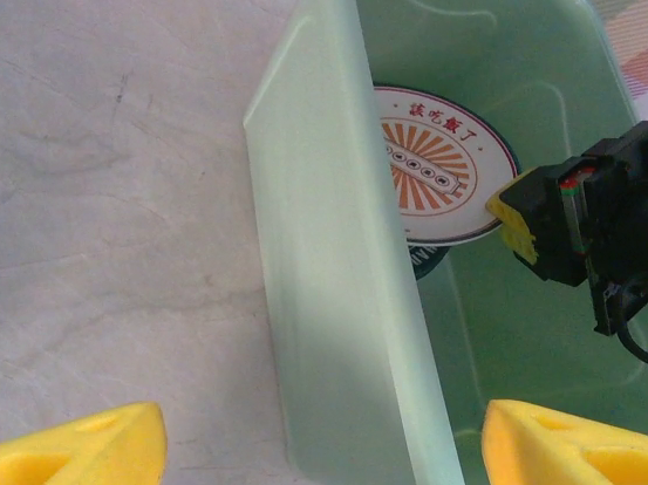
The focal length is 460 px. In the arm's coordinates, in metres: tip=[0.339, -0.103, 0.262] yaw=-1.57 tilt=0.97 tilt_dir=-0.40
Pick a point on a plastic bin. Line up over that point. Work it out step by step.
Plastic bin: at (393, 362)
Where the gripper would land: (134, 443)
Offset right in the picture: about 0.062 m
Offset up in the picture: about 0.026 m
Picture right, in the arm's axes = (cos(yaw), sin(yaw)) = (cos(-1.57), sin(-1.57)) = (0.001, -1.000)
Picture up, in the arm's axes = (-sin(yaw), cos(yaw)) = (1.000, 0.001)
Move = offset right * picture right + offset up * picture up = 0.062 * (0.001, -1.000) + 0.026 * (1.000, 0.001) = (0.026, -0.062) m
Goal = tip + move = (0.339, -0.103) + (0.026, -0.062) = (0.365, -0.165) m
Length of the move = sqrt(0.026^2 + (-0.062)^2) = 0.067 m
Already lined up (within 0.02 m)? 0.067 >= 0.02, so no
